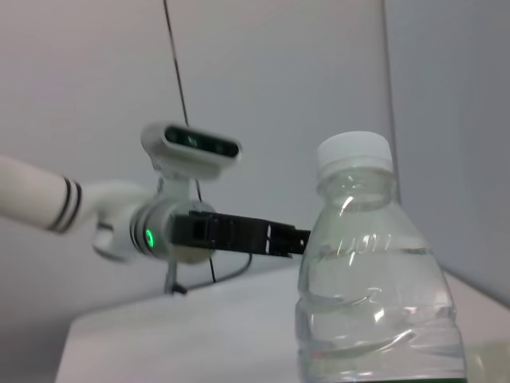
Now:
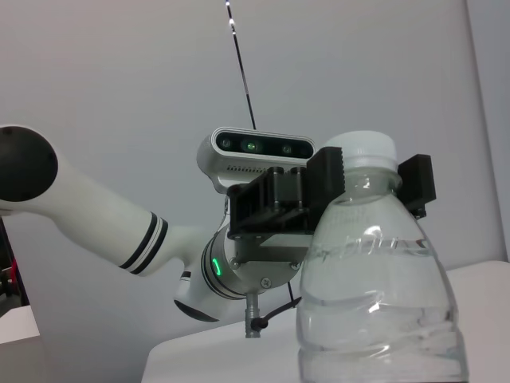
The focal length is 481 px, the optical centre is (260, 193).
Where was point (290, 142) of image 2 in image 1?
[222, 143]
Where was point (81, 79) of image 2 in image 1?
[16, 54]
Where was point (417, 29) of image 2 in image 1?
[344, 40]
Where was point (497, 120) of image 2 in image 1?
[406, 128]
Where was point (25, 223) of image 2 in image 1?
out of view
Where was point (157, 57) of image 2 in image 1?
[96, 39]
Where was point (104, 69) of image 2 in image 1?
[41, 46]
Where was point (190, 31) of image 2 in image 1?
[132, 17]
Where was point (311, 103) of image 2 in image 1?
[245, 98]
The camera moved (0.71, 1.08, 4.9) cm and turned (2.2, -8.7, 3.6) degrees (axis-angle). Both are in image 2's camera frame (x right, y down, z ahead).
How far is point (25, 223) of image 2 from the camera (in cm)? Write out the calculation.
Same point in image 1: out of view, so can't triangulate
Depth ≈ 70.6 cm
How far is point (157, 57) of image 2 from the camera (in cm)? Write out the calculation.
Same point in image 1: (96, 39)
Lens distortion: small
With the camera's turn undone = (96, 39) rotated by (-2.2, 8.7, -3.6) degrees = (167, 73)
Disparity in y = 73 - 57 = 16 px
Pixels from centre = 73 - 193 = -120 px
Depth = (focal length × move down - pixels from centre × move ahead) / disparity = (481 × 1.08 - (-120) × 4.9) / 16 = (519.48 - (-588)) / 16 = 1107.48 / 16 = 69.2 cm
